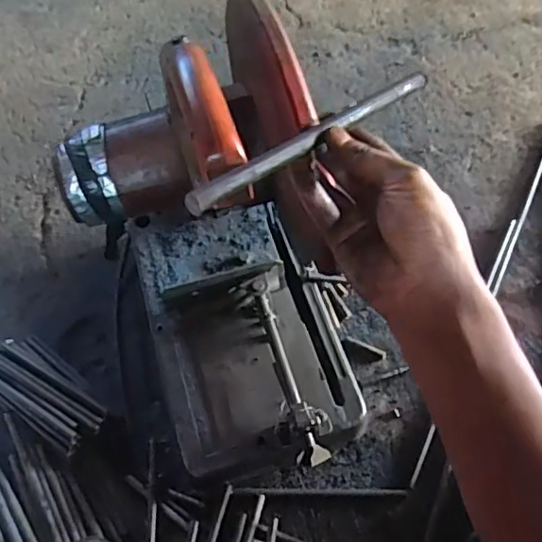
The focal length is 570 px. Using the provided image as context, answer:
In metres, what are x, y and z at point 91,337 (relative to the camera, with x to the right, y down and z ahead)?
(-0.286, 0.107, 0.912)

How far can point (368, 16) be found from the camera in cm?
129.3

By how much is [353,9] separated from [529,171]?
0.56 m

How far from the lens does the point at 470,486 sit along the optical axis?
12.97 inches

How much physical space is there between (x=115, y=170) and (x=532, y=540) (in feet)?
1.63

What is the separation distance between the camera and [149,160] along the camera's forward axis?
1.989 feet

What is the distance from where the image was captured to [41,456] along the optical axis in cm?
79.6

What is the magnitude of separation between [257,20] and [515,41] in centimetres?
92.8

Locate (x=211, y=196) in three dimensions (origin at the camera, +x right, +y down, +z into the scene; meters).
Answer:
(-0.031, -0.039, 0.305)

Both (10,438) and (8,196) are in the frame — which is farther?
(8,196)

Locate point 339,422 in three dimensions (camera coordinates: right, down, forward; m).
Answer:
(0.091, 0.202, 0.744)

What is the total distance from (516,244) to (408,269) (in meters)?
0.72

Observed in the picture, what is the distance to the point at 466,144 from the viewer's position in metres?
1.08

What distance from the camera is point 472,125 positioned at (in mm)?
1106

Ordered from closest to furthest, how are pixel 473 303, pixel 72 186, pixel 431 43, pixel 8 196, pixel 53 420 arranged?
pixel 473 303
pixel 72 186
pixel 53 420
pixel 8 196
pixel 431 43

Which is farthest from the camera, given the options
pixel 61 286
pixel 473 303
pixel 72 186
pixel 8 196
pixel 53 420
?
pixel 8 196

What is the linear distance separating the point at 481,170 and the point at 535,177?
9.6 cm

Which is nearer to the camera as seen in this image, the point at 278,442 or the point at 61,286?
the point at 278,442

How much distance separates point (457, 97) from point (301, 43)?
354mm

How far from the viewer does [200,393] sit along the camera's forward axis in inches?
30.90

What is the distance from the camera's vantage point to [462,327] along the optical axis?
30.8 centimetres

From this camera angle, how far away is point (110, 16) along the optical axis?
52.14 inches

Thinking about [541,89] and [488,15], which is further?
[488,15]
